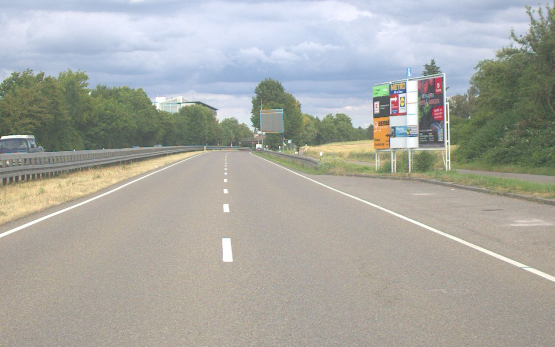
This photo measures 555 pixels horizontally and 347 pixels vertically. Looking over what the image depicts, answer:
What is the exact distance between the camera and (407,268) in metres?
15.8

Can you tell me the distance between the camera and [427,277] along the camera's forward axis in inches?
582

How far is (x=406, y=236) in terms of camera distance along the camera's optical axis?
20988 mm

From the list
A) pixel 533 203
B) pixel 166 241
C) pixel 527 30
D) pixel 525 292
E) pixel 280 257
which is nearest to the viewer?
pixel 525 292

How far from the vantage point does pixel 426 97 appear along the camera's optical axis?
5399cm

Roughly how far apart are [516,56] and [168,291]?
206 ft

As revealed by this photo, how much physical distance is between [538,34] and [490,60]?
1080 centimetres

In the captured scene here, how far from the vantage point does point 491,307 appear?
39.5 ft

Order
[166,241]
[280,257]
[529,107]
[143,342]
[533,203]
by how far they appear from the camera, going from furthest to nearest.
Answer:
[529,107] > [533,203] > [166,241] > [280,257] > [143,342]

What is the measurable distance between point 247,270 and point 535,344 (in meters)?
6.23

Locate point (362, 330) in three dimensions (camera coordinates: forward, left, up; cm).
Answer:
(1073, -68, -125)

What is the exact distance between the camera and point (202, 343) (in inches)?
396

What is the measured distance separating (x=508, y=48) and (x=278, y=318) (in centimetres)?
6438

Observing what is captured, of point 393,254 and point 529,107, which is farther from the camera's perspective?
point 529,107

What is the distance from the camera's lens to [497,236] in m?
20.9

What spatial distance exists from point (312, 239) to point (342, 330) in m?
9.62

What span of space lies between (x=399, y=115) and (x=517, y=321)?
4613 cm

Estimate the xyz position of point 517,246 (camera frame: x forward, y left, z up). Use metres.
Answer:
(19.23, -3.47, -1.05)

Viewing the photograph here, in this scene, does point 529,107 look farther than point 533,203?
Yes

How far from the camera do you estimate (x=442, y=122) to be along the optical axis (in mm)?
52474

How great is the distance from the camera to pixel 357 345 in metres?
9.96

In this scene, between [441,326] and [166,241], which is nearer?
[441,326]

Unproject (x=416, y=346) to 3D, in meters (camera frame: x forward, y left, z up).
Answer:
(9.94, -1.04, -1.28)
